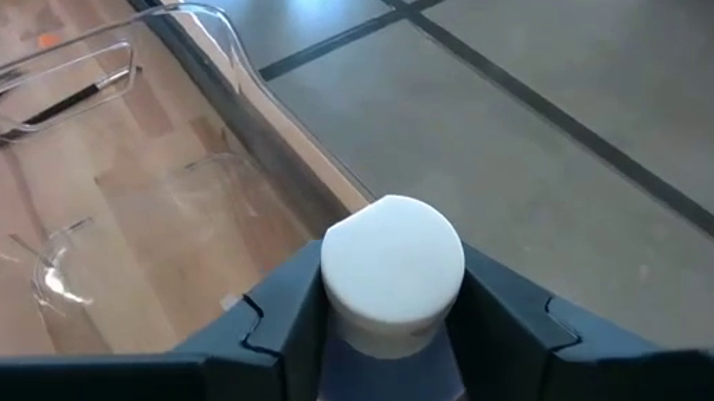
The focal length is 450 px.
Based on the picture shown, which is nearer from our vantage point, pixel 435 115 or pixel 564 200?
pixel 564 200

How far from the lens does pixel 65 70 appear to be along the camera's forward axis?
0.357 metres

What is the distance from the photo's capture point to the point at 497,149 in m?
1.427

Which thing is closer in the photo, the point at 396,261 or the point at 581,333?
the point at 581,333

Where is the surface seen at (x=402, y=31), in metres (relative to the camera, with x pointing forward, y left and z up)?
(1.753, -0.177, 0.668)

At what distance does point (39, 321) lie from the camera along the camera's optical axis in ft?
0.800

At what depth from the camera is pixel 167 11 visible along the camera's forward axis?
1.246ft

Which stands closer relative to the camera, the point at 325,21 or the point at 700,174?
the point at 700,174

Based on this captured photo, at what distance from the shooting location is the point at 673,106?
1553 mm

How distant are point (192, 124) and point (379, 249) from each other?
27.6cm

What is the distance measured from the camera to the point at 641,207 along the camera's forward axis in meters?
1.320

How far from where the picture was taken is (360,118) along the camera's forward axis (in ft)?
4.879

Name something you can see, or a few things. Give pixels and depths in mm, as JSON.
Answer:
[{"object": "white cap", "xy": [395, 272], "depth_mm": 87}]

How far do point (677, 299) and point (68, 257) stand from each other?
1.361 m

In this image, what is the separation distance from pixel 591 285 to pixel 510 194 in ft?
1.056

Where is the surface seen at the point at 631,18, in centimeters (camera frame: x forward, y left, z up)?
(183.1, -113.0, 75.0)

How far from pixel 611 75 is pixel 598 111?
0.709 feet

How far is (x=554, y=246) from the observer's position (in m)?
1.245
